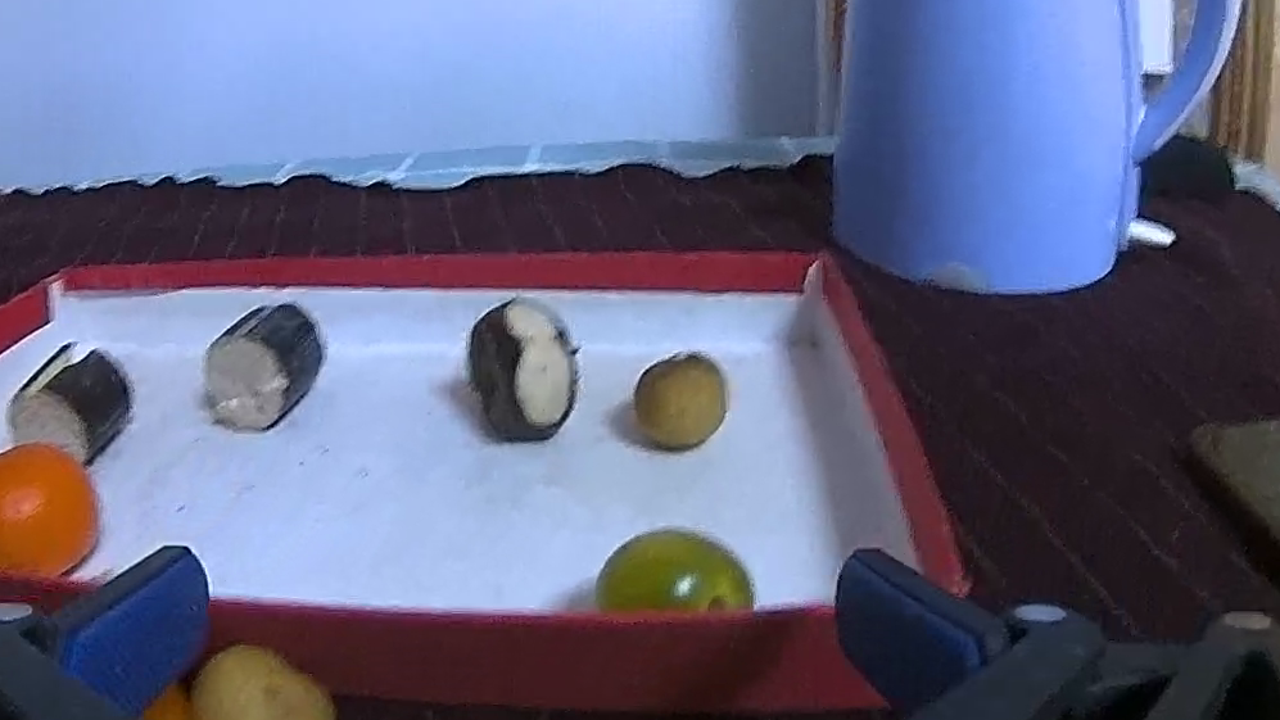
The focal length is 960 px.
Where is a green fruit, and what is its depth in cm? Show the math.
Location: (675, 573)
Edges: (601, 571), (747, 571)
Apparent size = 747 - 601 = 146 px
Actual size ≈ 3.0 cm
Distance from the camera = focal length · actual size / apparent size = 960 · 3.0 / 146 = 19.7 cm
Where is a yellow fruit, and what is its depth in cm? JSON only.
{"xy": [262, 715], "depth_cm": 17.0}
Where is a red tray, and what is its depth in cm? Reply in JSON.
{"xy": [877, 381], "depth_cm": 25.4}
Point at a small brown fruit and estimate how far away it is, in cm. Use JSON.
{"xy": [679, 402], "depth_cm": 27.7}
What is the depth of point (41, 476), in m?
0.229
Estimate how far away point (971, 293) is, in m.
0.384
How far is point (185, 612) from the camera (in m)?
0.115
